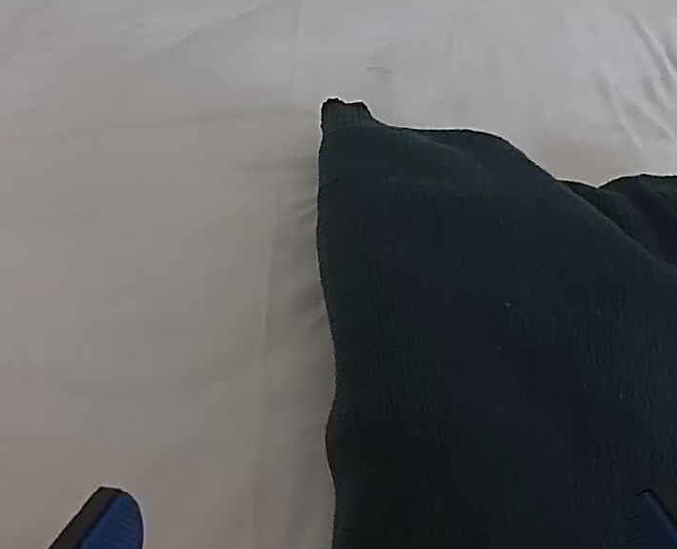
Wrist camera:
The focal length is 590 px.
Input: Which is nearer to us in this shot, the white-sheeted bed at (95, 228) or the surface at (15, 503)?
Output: The surface at (15, 503)
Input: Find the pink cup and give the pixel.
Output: I don't see any pink cup in this image.
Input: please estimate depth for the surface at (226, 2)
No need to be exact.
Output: About 591 mm
